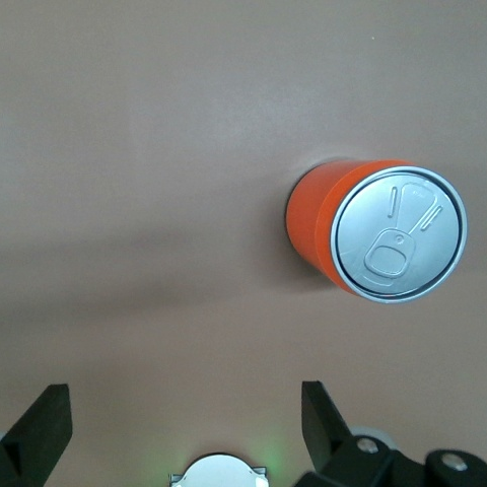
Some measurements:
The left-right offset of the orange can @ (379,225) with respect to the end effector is 21.0 cm right.
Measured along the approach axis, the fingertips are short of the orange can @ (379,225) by 30.2 cm.
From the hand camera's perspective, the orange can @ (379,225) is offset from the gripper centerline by 4.8 cm up.
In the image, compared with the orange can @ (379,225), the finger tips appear lower.
